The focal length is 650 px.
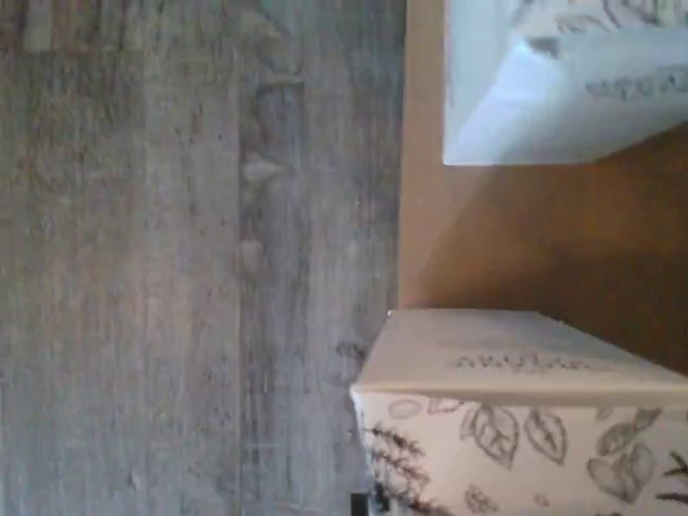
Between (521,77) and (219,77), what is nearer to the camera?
(521,77)

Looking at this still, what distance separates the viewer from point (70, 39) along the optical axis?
1.227 feet

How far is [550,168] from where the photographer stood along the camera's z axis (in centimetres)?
29.5

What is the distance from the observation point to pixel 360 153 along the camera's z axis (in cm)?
37.1

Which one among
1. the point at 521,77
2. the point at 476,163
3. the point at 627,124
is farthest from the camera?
the point at 476,163

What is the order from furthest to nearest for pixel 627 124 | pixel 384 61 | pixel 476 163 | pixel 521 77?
1. pixel 384 61
2. pixel 476 163
3. pixel 627 124
4. pixel 521 77

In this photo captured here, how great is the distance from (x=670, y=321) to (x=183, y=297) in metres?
0.257

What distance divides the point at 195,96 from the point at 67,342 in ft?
0.532

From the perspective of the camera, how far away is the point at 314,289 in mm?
376

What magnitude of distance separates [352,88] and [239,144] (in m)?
0.072

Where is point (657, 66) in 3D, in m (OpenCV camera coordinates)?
(0.057, -0.038, 0.122)

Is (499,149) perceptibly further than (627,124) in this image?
Yes

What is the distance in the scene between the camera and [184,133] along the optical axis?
14.71 inches

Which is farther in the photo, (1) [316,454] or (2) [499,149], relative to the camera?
(1) [316,454]

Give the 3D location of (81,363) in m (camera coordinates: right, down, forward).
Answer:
(-0.160, 0.055, 0.384)

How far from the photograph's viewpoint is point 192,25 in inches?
14.59

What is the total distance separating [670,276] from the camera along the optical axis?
0.294 meters

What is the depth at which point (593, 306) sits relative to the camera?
0.297 metres

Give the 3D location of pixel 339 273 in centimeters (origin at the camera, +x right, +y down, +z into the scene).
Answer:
(-0.8, 0.2, 37.5)

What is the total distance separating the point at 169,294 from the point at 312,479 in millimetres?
137

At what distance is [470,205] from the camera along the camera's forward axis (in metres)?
0.299

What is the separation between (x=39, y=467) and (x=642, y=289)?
1.144ft

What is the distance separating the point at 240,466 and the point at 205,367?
6.2 centimetres
